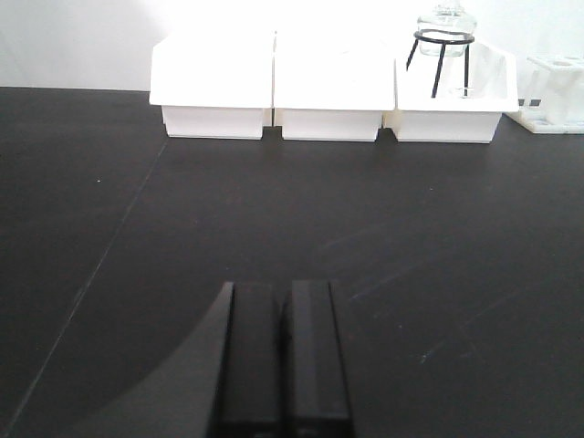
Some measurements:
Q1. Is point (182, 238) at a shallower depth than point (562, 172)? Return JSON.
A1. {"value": true}

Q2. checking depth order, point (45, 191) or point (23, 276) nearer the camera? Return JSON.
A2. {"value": "point (23, 276)"}

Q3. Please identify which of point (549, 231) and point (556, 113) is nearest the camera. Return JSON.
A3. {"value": "point (549, 231)"}

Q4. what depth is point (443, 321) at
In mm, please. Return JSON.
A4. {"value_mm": 328}

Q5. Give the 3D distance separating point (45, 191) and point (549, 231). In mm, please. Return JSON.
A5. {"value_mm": 509}

